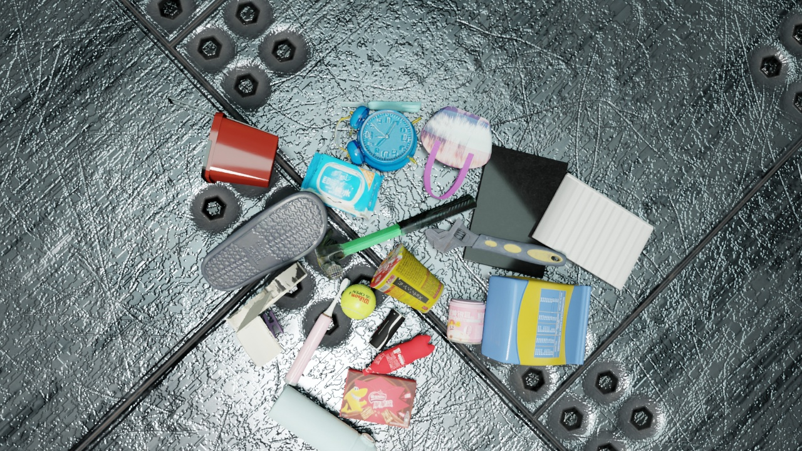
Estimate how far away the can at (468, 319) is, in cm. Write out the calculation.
Edges: (465, 299), (465, 344)
True size ≈ 8.4 cm
Apparent size = 344 - 299 = 45 px
Focal length ≈ 570 px
Distance = focal length · true size / apparent size = 570 · 8.4 / 45 = 106.4 cm
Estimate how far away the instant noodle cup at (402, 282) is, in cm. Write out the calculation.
Edges: (382, 261), (436, 302)
True size ≈ 12.5 cm
Apparent size = √((436 - 382)² + (302 - 261)²) = 68 px
Distance = focal length · true size / apparent size = 570 · 12.5 / 68 = 104.8 cm
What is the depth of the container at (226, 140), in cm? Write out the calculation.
Edges: (183, 104), (269, 186)
True size ≈ 21.0 cm
Apparent size = √((269 - 183)² + (186 - 104)²) = 119 px
Distance = focal length · true size / apparent size = 570 · 21.0 / 119 = 100.6 cm
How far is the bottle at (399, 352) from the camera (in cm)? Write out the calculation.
Edges: (362, 371), (431, 339)
True size ≈ 14.2 cm
Apparent size = √((431 - 362)² + (371 - 339)²) = 76 px
Distance = focal length · true size / apparent size = 570 · 14.2 / 76 = 106.5 cm
